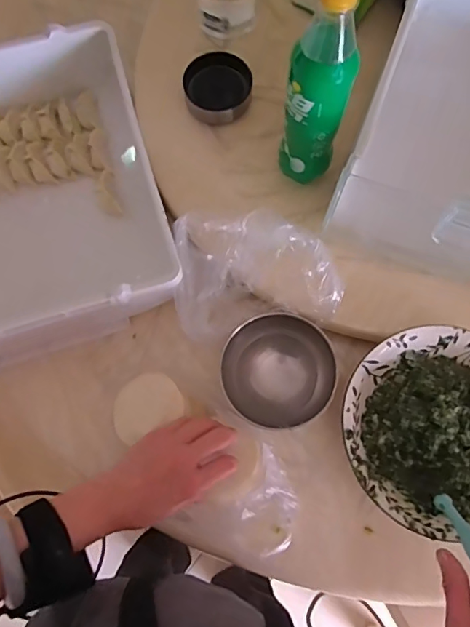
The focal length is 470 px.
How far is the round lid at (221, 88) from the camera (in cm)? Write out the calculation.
Edge pixels: (217, 51), (217, 126)
Real size ≈ 9.2 cm
Apparent size = 126 − 51 = 75 px
Depth = focal length × real size / apparent size = 470 × 9.2 / 75 = 57.7 cm
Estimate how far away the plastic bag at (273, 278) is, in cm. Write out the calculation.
Edge pixels: (176, 290), (344, 290)
Real size ≈ 18.4 cm
Apparent size = 344 − 176 = 168 px
Depth = focal length × real size / apparent size = 470 × 18.4 / 168 = 51.5 cm
